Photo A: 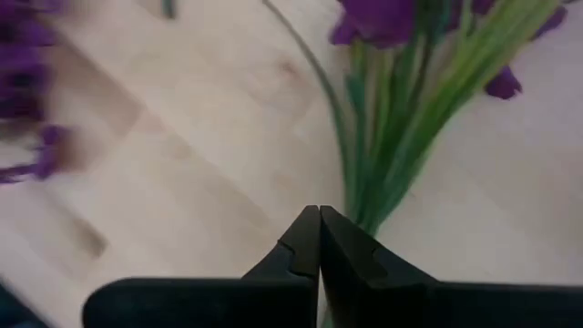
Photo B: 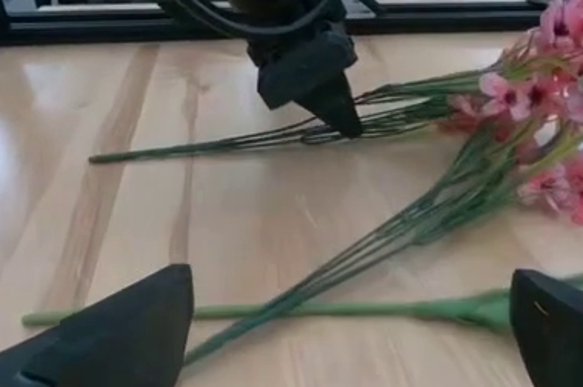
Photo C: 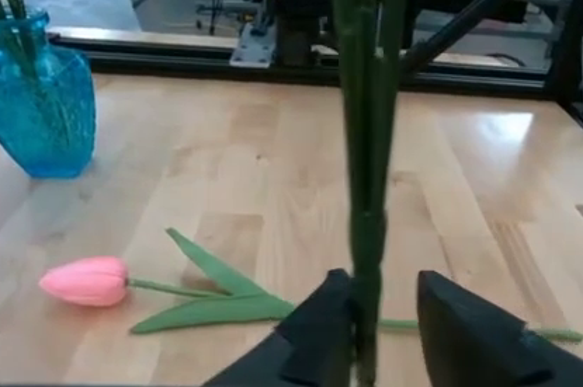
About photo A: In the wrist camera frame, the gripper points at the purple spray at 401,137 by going up.
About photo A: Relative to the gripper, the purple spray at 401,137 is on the right.
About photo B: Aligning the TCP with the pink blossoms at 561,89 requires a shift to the right.
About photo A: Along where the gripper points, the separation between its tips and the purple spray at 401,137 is 5.2 centimeters.
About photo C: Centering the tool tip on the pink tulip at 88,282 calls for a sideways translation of 16.1 centimeters to the left.
